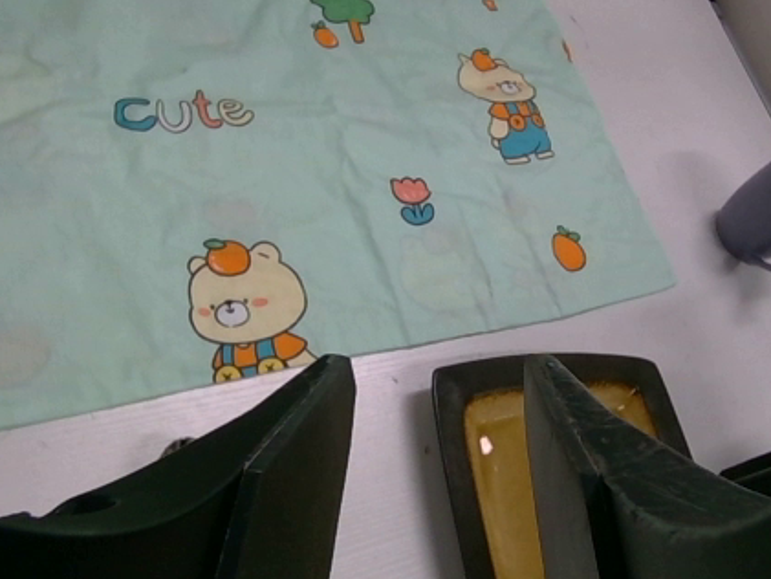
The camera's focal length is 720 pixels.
[request] Along the gripper's pointing axis, does a displacement of 10 cm leave the fingertips short of the plane level with the orange fruit near column 228, row 259? True or false?
[reply] true
[request] Along the horizontal axis, is the orange fruit near column 228, row 259 left of the end effector? True or false?
[reply] true
[request] Is the cloth near column 204, row 151 on the left-hand side of the gripper? True or false?
[reply] true
